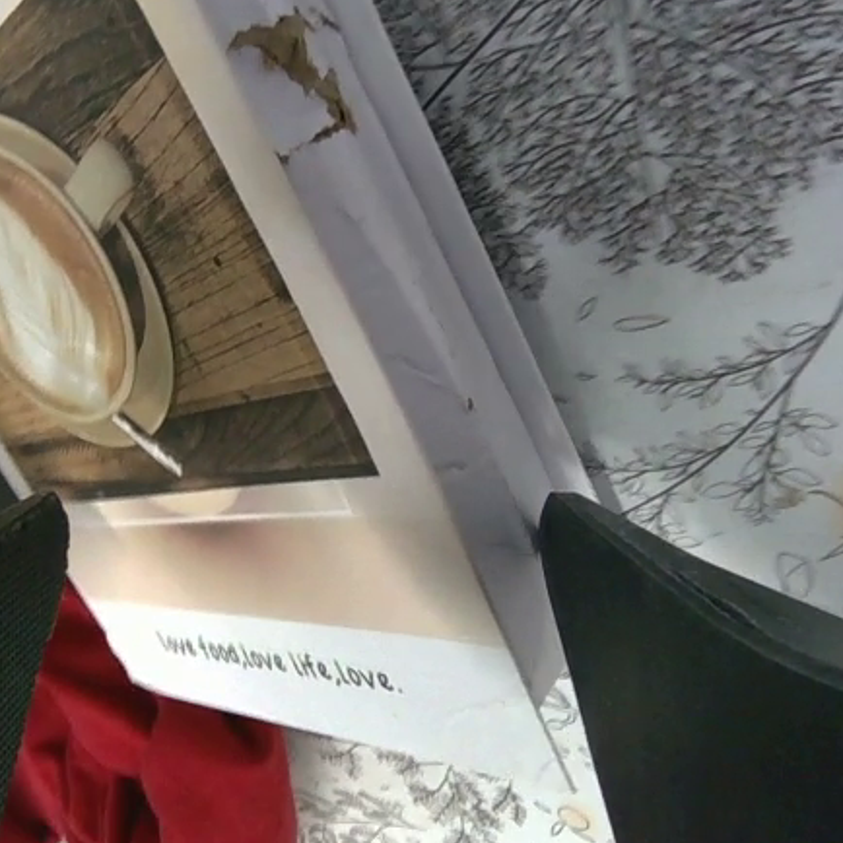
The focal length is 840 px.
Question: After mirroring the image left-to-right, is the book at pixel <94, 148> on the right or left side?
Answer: right

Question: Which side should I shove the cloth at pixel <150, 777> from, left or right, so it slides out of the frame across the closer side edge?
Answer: right

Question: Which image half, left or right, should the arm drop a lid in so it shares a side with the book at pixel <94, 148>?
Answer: left

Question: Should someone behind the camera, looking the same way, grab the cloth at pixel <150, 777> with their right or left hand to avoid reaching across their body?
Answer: left

